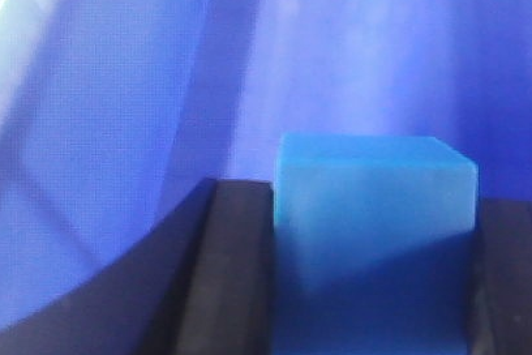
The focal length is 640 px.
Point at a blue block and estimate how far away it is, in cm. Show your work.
Pixel: (374, 212)
Endpoints: (277, 245), (470, 250)
Size in pixels = sqrt((470 - 277)^2 + (250 - 245)^2) = 193 px
True size: about 3.1 cm
Depth = focal length * true size / size in pixels = 640 * 3.1 / 193 = 10.3 cm
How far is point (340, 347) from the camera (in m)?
0.11
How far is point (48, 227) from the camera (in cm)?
21.9
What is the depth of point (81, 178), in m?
0.24
